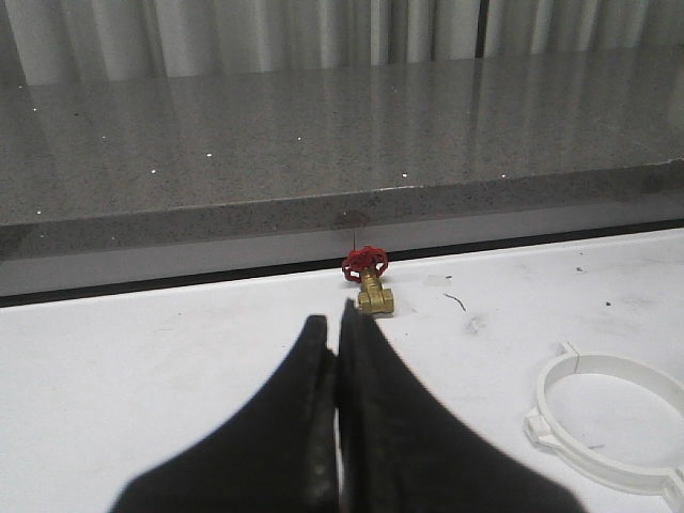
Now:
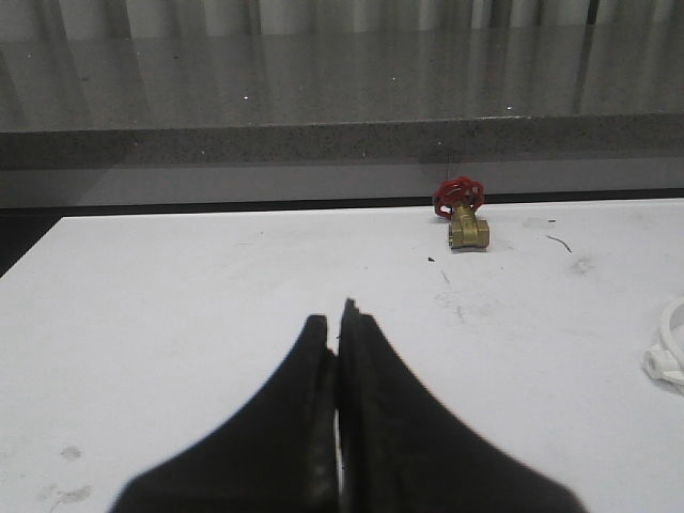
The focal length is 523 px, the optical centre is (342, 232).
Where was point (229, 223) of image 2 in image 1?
[145, 305]
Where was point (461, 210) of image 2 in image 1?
[368, 278]
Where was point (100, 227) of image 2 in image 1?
[10, 321]
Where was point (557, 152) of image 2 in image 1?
[449, 213]
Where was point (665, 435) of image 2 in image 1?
hidden
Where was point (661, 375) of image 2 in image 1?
[537, 439]
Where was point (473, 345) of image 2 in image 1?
hidden
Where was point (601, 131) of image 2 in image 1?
[484, 194]
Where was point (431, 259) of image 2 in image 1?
hidden
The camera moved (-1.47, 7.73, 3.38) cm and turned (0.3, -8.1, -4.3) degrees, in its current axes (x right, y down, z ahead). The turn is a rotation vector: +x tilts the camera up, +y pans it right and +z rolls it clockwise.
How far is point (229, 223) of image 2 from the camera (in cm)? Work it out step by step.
In image 1: (145, 305)
Lens distortion: small
Without the rotation = (145, 305) rotated by (-0.3, 8.1, 4.3) degrees = (221, 293)
Shift in y = 293 - 223 = 70 px
Pixels from centre = 293 - 232 = 61 px
Depth = (focal length * move down - pixels from centre * move ahead) / shift = (523 * 7.73 - 61 * 3.38) / 70 = (4042.79 - 206.18) / 70 = 3836.61 / 70 = 54.8 cm
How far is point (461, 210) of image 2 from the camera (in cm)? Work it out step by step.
In image 1: (368, 278)
Lens distortion: small
Without the rotation = (368, 278) rotated by (-0.3, 8.1, 4.3) degrees = (439, 286)
Shift in y = 286 - 210 = 76 px
Pixels from centre = 286 - 232 = 54 px
Depth = (focal length * move down - pixels from centre * move ahead) / shift = (523 * 7.73 - 54 * 3.38) / 76 = (4042.79 - 182.52) / 76 = 3860.27 / 76 = 50.8 cm
